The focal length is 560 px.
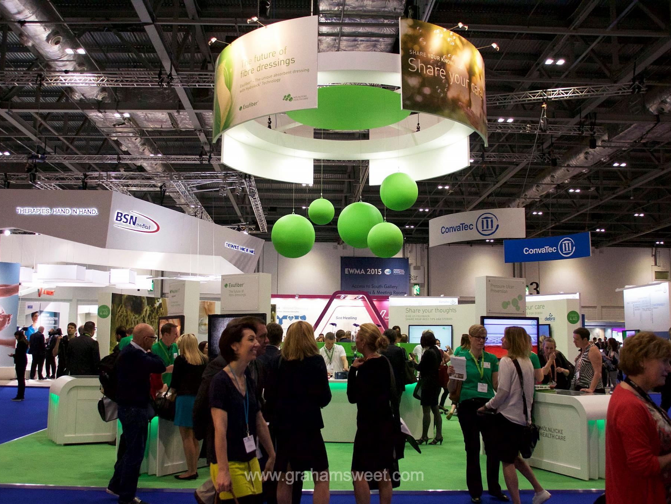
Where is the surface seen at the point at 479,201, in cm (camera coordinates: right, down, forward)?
(452, -159, 1761)

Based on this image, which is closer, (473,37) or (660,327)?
(473,37)

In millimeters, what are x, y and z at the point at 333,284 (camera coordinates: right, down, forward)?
(-71, 1401, 24000)

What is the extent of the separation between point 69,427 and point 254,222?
55.1ft

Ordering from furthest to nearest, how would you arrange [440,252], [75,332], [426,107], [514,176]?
[440,252] > [514,176] > [75,332] > [426,107]

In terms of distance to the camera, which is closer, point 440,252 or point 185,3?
point 185,3

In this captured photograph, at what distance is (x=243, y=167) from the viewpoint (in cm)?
546

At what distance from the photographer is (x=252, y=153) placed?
5609mm

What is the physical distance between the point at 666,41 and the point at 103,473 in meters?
9.18

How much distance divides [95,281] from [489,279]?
11.2 metres

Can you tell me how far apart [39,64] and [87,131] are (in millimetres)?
3596

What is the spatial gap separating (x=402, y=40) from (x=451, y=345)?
9.52 m

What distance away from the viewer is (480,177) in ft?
50.9

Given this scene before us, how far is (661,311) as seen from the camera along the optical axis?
1377 centimetres

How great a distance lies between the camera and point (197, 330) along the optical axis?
8835 mm

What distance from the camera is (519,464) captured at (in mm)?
4083

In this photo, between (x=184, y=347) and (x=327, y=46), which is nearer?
(x=184, y=347)

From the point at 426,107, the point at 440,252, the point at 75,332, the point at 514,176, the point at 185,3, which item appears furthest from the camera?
the point at 440,252

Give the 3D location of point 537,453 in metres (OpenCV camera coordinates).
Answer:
(2.03, 2.02, 5.63)

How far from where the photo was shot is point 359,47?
7805 millimetres

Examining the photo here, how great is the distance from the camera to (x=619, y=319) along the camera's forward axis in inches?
959

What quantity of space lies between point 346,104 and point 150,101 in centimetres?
681

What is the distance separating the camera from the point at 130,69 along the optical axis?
10240mm
